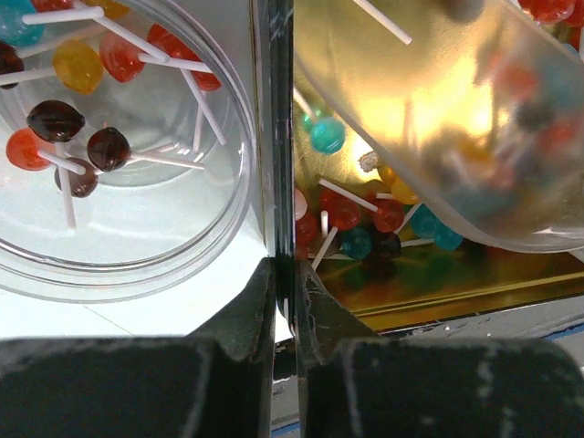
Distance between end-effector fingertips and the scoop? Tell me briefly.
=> Distance from the claw tips to the scoop is estimated at 0.092 m.
